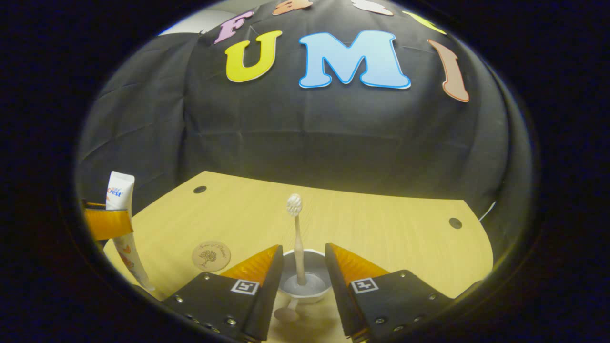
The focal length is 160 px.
Q1. The point at (310,130) is how far from the camera? Give it in metres. Reply in plain English.
A1. Looks like 0.475 metres.

Q2. The point at (211,221) is how far from the camera? Give it in metres. Reply in plain English.
A2. Looks like 0.315 metres.

Q3. The point at (341,116) is how far from the camera? Give it in metres. Reply in plain English.
A3. Looks like 0.418 metres.

Q4. The point at (222,257) is how far from the camera? Give it in metres. Reply in plain English.
A4. Looks like 0.224 metres.

Q5. The point at (336,266) is how far from the camera? Give it in metres. Reply in plain English.
A5. Looks like 0.105 metres.

Q6. The point at (287,172) is how far from the camera? Give it in metres. Reply in plain English.
A6. Looks like 0.578 metres.

Q7. So is the point at (266,279) further from the camera than 0.15 metres, would you say?
A7. no

